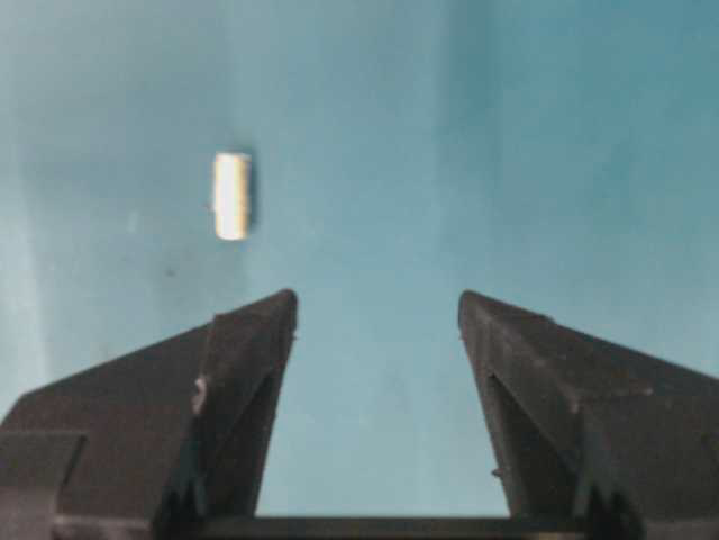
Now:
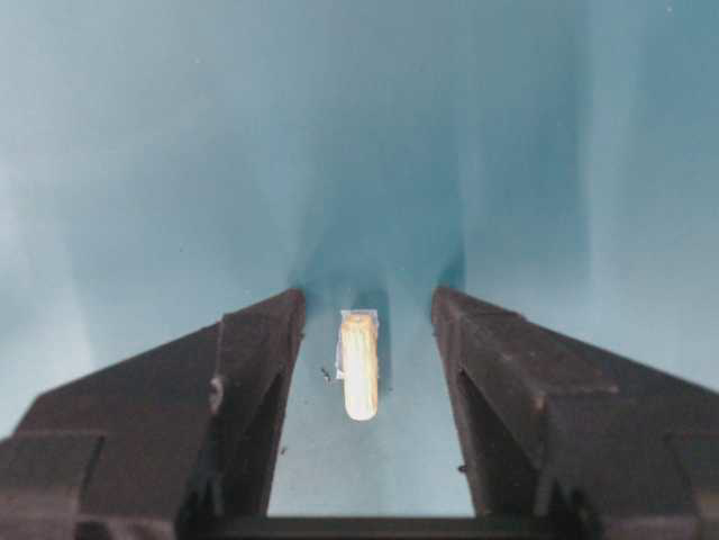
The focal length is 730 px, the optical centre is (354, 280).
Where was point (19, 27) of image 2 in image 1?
out of view
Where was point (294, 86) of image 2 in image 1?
out of view
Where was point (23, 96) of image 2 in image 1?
out of view
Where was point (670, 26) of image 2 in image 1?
out of view
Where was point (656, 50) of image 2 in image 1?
out of view
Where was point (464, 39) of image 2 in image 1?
out of view
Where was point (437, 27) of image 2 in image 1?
out of view
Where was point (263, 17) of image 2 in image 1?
out of view
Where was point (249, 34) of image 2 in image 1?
out of view
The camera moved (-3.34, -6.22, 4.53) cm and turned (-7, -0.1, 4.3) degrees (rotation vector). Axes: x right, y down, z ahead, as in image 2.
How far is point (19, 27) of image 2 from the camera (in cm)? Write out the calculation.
Match in image 1: out of view, so can't triangulate
Depth ≈ 14.7 cm
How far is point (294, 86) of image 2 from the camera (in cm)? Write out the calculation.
Match in image 1: out of view, so can't triangulate
Depth ≈ 15.2 cm
